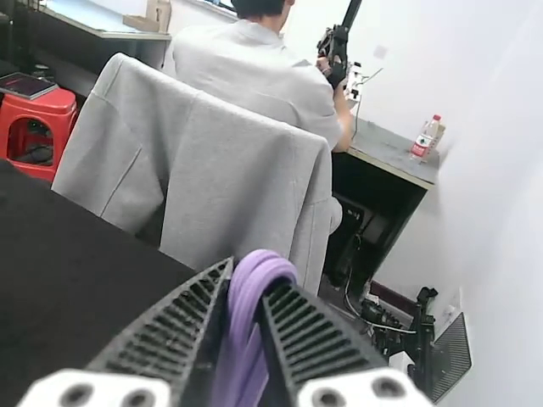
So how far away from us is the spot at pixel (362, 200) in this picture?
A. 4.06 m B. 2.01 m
B.
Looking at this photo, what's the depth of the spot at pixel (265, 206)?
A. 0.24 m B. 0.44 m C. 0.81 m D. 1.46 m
C.
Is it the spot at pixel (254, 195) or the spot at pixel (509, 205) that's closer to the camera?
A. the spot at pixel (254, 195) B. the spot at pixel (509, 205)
A.
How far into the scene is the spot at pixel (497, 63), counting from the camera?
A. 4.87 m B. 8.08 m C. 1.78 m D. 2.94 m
C.
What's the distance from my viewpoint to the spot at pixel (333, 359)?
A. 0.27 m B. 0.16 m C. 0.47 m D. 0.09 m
D.
